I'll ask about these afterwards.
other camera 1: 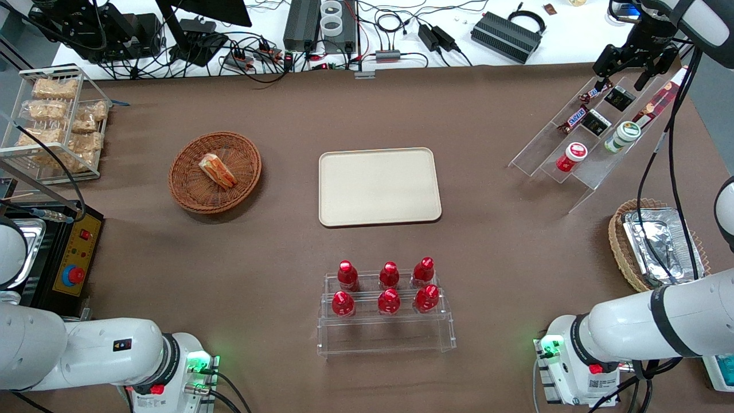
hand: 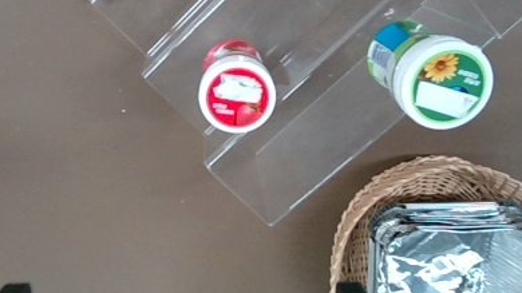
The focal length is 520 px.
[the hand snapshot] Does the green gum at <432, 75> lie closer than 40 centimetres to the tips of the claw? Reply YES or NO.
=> YES.
